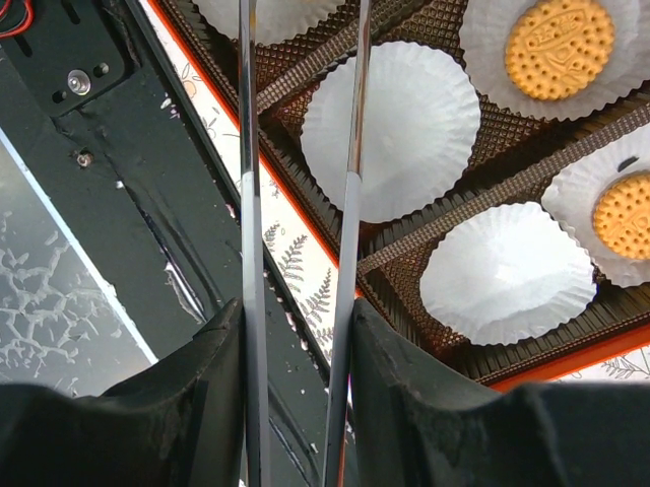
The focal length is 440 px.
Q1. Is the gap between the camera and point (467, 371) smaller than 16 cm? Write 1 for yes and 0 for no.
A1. 0

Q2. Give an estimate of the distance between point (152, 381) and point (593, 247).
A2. Approximately 267 mm.

